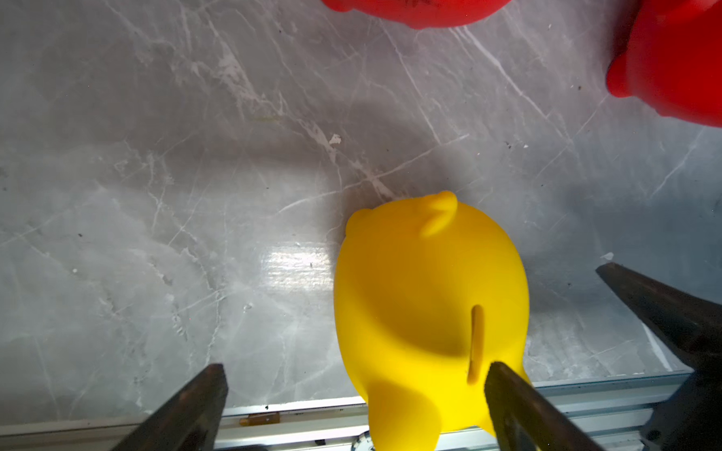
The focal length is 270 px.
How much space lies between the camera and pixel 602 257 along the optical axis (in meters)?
0.235

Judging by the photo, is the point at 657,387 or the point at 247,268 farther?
the point at 657,387

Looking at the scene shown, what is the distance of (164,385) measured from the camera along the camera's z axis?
0.201 meters

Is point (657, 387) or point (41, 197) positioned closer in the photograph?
point (41, 197)

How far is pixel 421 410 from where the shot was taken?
0.357ft

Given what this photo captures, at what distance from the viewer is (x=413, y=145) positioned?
0.183 metres

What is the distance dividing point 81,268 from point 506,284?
24.4 cm

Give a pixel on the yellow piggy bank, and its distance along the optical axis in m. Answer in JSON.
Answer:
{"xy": [427, 314], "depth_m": 0.105}

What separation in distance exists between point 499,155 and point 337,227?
0.410 feet

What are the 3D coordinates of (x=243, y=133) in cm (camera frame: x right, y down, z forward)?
(-7.2, -5.3, 16.4)

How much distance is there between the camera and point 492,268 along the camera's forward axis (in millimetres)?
113

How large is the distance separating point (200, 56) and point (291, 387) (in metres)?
0.224

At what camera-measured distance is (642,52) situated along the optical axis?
6.24 inches

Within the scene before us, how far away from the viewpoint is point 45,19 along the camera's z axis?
135 millimetres

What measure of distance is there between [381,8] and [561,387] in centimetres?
34.3

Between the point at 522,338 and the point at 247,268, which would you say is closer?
the point at 522,338

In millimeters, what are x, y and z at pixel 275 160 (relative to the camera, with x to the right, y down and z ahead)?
(-54, -39, 171)

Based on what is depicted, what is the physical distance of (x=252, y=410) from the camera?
8.85 inches
